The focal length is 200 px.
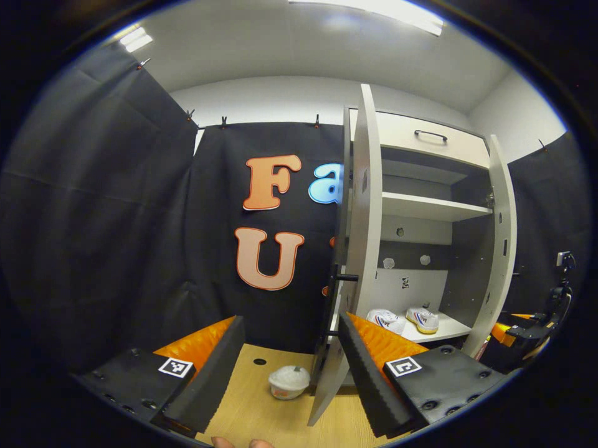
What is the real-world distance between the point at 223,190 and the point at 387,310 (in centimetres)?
94.9

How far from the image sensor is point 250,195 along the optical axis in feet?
2.90

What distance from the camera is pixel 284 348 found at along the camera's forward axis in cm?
76.8

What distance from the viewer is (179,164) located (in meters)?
0.77

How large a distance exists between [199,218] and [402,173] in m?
0.89

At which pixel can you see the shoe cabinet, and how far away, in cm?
(427, 208), 54.8 cm

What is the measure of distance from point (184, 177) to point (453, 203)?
1089 millimetres

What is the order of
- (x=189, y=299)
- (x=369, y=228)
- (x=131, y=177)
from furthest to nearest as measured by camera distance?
1. (x=189, y=299)
2. (x=131, y=177)
3. (x=369, y=228)

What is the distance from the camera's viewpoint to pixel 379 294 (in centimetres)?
68.1

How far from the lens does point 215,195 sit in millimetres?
889

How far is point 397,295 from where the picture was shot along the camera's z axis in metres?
0.67

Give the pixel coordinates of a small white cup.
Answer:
(288,381)

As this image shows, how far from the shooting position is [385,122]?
516 millimetres

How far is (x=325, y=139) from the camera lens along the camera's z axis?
951 mm

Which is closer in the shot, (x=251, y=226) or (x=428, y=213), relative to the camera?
(x=428, y=213)

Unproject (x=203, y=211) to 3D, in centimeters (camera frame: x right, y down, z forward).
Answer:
(-43.8, -6.8, 83.9)

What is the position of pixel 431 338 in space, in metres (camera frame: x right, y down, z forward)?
(0.386, 0.369, 0.384)

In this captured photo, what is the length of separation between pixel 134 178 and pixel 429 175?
44.11 inches

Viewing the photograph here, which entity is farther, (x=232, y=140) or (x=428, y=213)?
(x=232, y=140)
